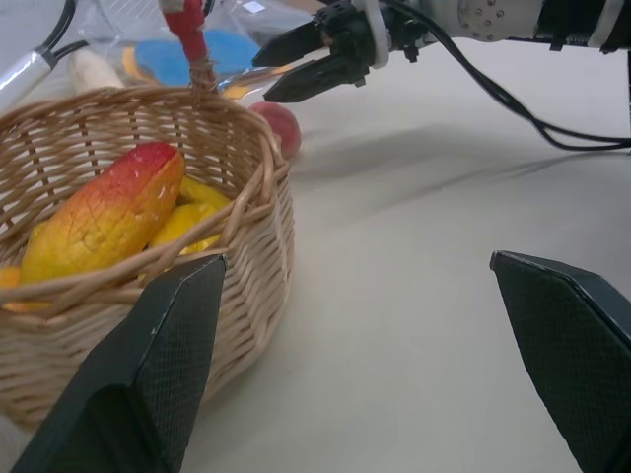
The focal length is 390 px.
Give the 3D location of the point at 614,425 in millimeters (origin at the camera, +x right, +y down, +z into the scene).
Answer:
(48, 30, 62)

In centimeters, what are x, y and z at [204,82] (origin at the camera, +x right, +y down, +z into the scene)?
(-7.1, -10.1, 25.0)

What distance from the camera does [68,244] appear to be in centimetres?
18.9

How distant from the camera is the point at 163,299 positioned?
0.071 m

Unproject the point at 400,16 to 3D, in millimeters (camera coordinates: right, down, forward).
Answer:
(69, -180, 313)

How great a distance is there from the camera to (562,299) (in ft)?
0.241

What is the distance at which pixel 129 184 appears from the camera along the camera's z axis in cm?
21.1

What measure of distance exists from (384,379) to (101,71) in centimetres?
52.1

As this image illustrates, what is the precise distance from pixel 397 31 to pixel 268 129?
0.566 feet

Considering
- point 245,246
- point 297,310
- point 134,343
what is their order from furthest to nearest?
1. point 297,310
2. point 245,246
3. point 134,343

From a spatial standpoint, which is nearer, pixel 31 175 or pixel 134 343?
pixel 134 343

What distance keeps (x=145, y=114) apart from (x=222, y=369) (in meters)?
0.192

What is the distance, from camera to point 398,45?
12.80 inches

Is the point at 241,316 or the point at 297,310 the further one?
the point at 297,310

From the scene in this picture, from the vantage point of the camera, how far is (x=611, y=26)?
26.4 centimetres

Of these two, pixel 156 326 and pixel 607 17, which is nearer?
pixel 156 326

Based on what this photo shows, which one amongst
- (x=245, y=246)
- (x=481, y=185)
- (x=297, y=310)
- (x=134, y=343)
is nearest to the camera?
(x=134, y=343)

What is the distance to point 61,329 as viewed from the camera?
0.436ft

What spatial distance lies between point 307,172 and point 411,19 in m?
0.154

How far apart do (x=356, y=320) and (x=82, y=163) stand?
0.710 ft

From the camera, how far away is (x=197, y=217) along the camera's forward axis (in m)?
0.235

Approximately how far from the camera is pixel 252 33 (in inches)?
23.89

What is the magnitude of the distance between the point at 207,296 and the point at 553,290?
7.2 cm
